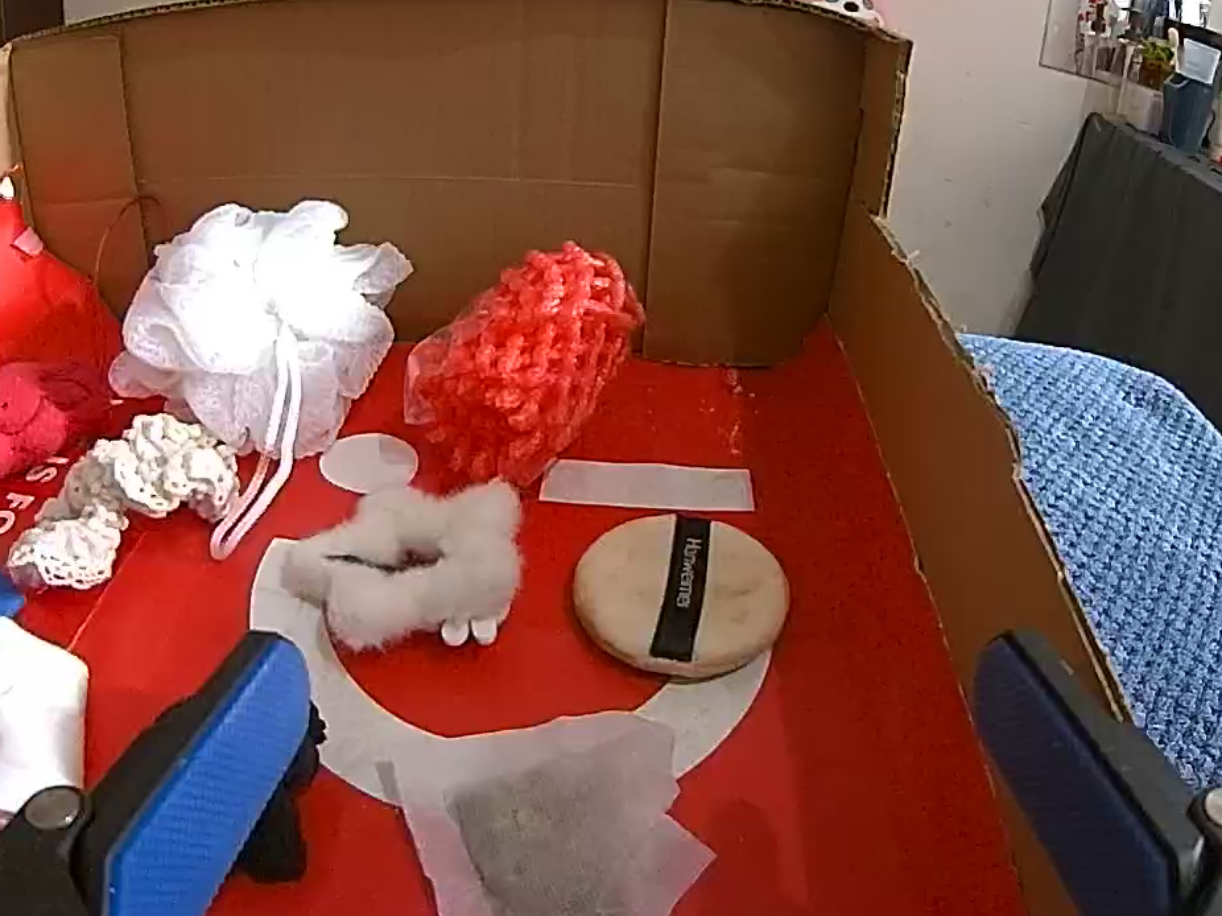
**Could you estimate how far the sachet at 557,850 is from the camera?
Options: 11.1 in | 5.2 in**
5.2 in

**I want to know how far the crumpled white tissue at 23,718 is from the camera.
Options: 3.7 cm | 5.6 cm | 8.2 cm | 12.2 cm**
12.2 cm

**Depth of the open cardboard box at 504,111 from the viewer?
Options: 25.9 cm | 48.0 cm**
25.9 cm

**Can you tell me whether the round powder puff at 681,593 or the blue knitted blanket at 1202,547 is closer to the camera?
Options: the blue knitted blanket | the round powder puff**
the round powder puff

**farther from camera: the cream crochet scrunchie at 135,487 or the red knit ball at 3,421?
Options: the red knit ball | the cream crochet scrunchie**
the red knit ball

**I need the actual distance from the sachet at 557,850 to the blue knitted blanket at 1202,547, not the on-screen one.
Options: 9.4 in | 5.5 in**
9.4 in

